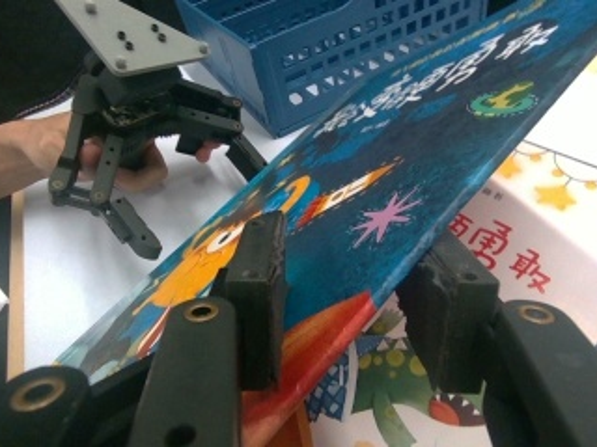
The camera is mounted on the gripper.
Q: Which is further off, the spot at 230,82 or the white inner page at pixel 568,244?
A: As for the spot at 230,82 and the white inner page at pixel 568,244, the farther away is the spot at 230,82.
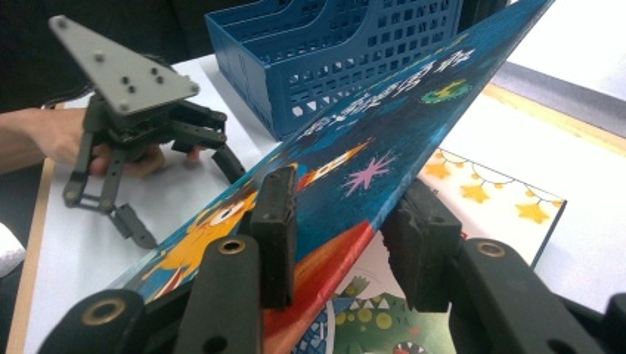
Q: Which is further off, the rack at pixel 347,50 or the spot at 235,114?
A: As for the rack at pixel 347,50 and the spot at 235,114, the farther away is the spot at 235,114.
